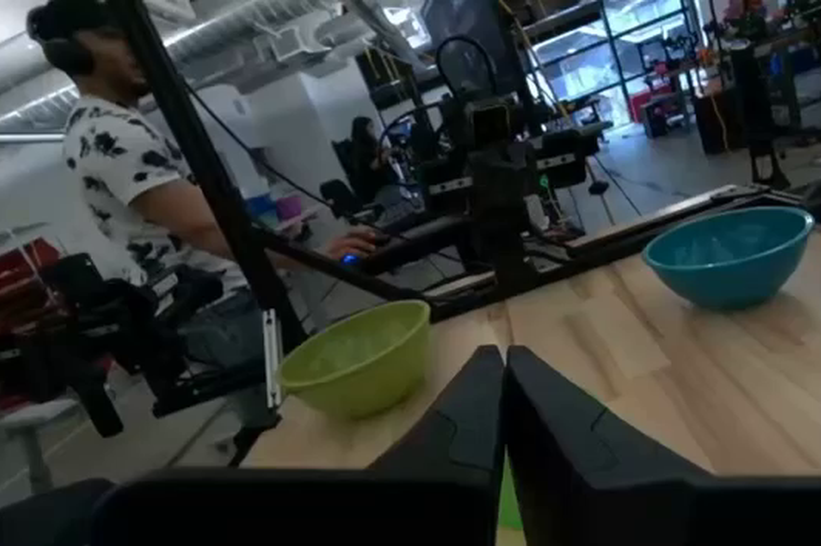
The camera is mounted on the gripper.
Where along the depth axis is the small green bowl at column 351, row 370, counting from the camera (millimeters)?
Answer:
505
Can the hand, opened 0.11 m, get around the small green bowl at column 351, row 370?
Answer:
no
